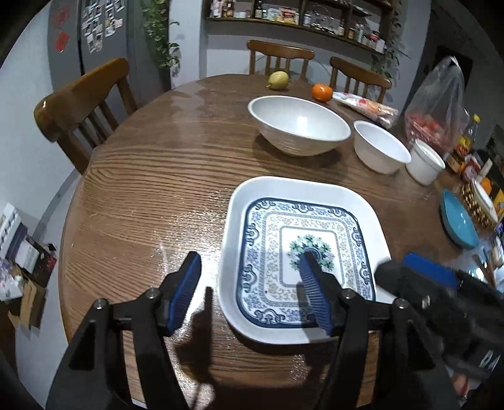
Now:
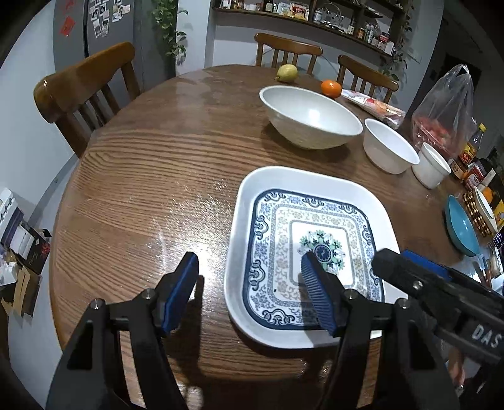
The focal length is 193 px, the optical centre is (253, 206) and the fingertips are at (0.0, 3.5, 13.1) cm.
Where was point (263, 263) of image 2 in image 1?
[255, 267]
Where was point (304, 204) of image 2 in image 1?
[294, 210]
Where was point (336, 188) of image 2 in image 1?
[325, 193]
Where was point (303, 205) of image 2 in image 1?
[292, 211]
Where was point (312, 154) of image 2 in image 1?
[303, 161]
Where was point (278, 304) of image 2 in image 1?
[269, 304]
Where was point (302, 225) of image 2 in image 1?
[291, 231]
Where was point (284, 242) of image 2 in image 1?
[274, 247]
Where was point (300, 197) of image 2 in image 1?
[289, 204]
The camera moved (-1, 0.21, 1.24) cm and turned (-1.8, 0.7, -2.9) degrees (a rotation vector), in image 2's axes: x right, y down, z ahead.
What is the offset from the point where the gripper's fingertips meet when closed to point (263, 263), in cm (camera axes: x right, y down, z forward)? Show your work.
Match in image 1: (255, 267)
Lens distortion: too large to triangulate
Depth ~ 13.9 cm
Right of the camera ~ 0.8 cm
Down from the camera ~ 4.3 cm
Offset = (right, down, depth) - fingertips = (0.8, 4.3, 13.9) - (0.0, 3.5, 13.1) = (0.8, 0.8, 0.8) cm
Between the fingers? maybe
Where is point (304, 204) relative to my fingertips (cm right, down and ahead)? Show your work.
Match in image 1: (294, 210)
Lens distortion: small
Corrected for the turn = (294, 210) rotated by (1.8, -0.7, 2.9) degrees = (291, 206)
Parallax in x = 291 - 304 = -13 px
Pixels from centre = 291 - 253 = 38 px
Depth = (focal length * move right - pixels from centre * move ahead) / parallax = (193 * (-1) - 38 * 1.24) / (-13) = (-193 - 47.12) / (-13) = -240.12 / (-13) = 18.5 cm
Right of the camera ~ 5.1 cm
Down from the camera ~ -0.2 cm
Offset = (right, down, depth) - fingertips = (5.1, -0.2, 18.5) - (0.0, 3.5, 13.1) = (5.1, -3.7, 5.4) cm
Between the fingers? no
